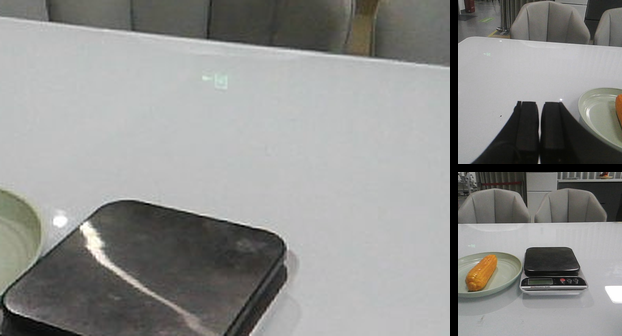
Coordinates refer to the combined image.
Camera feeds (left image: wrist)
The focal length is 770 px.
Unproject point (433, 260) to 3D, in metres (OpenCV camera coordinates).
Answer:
(0.141, 0.064, 0.544)

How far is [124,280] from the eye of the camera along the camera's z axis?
453 mm

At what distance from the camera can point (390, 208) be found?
607 millimetres

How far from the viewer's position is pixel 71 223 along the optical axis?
23.00 inches

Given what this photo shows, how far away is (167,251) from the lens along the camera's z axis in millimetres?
480

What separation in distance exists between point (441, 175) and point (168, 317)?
0.319 metres

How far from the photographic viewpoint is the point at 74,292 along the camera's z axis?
0.442 metres

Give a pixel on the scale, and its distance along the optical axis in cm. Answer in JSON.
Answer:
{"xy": [145, 283], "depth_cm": 45.0}

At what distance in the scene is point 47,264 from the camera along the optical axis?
466mm

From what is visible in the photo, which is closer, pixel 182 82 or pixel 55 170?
pixel 55 170

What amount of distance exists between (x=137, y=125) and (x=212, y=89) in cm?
11.9

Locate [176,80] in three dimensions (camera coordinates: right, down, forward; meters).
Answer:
(-0.054, -0.097, 0.861)

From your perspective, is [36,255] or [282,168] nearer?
[36,255]

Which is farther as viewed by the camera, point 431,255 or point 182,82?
point 182,82

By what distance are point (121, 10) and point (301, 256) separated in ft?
2.740

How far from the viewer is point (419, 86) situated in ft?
2.728

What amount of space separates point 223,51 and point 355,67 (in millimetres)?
159

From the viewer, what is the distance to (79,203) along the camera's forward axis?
0.615 metres
